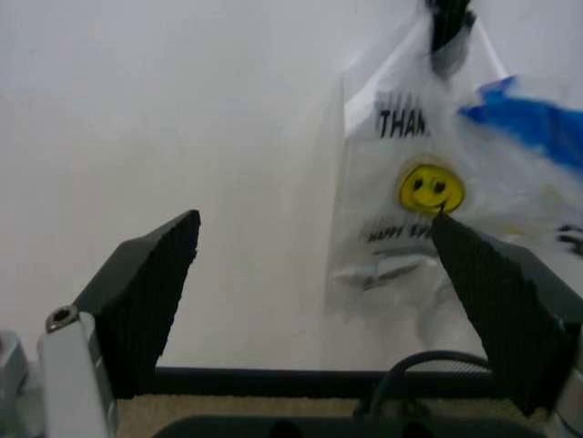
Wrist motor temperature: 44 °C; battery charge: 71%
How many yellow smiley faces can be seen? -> One
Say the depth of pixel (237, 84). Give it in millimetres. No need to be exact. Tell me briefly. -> About 459 millimeters.
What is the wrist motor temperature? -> The wrist motor temperature is 44 °C.
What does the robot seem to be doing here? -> Handling a plastic bag
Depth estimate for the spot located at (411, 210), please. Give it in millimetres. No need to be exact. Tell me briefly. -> Roughly 502 millimeters from the viewpoint.
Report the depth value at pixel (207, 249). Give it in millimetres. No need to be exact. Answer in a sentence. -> Its depth is about 531 millimeters.
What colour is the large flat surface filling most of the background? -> White or pale grey
